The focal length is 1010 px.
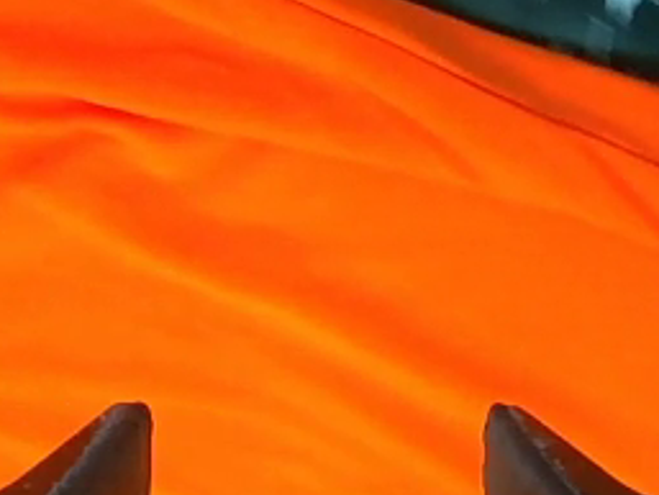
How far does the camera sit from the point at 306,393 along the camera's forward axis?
315mm

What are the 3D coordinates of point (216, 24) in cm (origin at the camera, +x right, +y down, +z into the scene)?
(-3.0, -5.9, 27.0)

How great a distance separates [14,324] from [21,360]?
0.048ft

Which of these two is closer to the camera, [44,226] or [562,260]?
[562,260]

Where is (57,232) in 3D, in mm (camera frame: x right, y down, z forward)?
(-86, -5, 320)

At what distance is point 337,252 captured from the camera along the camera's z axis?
290 mm

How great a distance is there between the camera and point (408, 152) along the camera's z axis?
0.27 meters

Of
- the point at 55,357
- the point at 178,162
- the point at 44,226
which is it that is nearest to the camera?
the point at 178,162

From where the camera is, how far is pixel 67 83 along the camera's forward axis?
0.964 ft

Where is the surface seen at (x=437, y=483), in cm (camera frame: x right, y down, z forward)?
(3.4, 7.4, 31.3)

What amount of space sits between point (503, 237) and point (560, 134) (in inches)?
1.35

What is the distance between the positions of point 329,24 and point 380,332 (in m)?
0.09

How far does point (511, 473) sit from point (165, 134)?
0.615 feet

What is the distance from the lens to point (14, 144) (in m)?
0.31

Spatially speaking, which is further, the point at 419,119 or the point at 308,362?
the point at 308,362

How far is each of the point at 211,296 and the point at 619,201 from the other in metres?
0.13

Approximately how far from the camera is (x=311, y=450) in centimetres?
32.4

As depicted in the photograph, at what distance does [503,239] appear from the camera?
272 millimetres

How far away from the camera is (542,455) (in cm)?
11.6

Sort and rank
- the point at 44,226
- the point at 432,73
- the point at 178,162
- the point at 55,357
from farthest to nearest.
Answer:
the point at 55,357
the point at 44,226
the point at 178,162
the point at 432,73

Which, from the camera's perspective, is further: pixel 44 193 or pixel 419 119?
pixel 44 193

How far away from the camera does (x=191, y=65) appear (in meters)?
0.28
